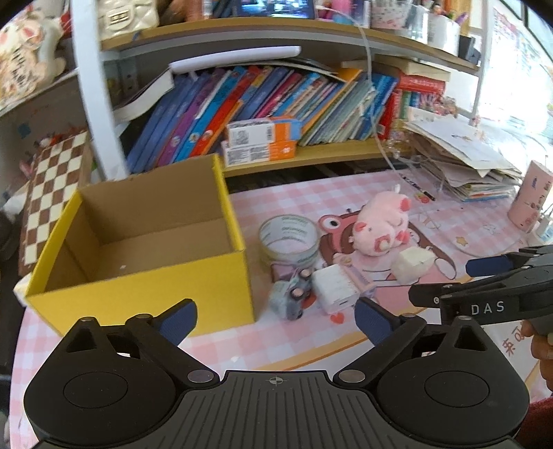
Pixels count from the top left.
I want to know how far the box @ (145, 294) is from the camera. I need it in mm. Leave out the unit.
205
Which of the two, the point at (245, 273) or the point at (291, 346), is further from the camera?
point at (291, 346)
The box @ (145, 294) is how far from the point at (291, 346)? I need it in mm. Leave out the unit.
161
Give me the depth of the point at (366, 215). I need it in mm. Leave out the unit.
352
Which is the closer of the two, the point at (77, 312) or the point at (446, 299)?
point at (446, 299)
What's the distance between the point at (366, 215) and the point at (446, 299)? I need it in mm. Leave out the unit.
233
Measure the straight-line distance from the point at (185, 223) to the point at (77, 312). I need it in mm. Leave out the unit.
248
